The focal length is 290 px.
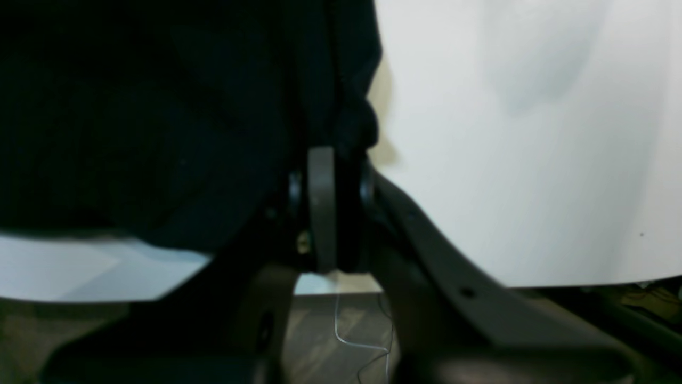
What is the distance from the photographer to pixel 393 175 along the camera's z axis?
0.128 meters

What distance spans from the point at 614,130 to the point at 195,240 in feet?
0.691

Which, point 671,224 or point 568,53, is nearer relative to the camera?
point 568,53

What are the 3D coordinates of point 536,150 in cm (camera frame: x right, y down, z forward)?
(9.5, -2.0, 14.2)

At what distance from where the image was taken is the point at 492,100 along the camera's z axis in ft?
0.426

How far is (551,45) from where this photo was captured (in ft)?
0.427

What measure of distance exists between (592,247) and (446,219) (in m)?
0.101

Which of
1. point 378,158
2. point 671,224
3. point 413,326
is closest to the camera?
point 413,326

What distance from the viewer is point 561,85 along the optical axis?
13.6 cm

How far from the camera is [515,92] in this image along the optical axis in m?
0.132

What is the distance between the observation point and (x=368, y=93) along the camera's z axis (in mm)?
111

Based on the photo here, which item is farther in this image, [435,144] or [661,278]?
[661,278]

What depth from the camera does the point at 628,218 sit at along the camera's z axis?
0.555ft

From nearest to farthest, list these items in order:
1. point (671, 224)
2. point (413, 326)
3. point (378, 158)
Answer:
point (413, 326), point (378, 158), point (671, 224)

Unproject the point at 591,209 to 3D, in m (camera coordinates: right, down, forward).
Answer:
(0.138, 0.009, 0.160)

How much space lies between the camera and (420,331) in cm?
6.8

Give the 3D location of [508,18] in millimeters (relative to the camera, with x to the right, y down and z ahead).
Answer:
(70, -73, 122)

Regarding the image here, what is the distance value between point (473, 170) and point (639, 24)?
4.27 inches

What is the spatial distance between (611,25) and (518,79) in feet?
0.182

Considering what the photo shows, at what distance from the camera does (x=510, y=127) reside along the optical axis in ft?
0.445

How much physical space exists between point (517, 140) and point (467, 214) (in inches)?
1.66

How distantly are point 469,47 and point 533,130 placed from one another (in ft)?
0.172

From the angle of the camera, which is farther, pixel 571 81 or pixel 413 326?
pixel 571 81
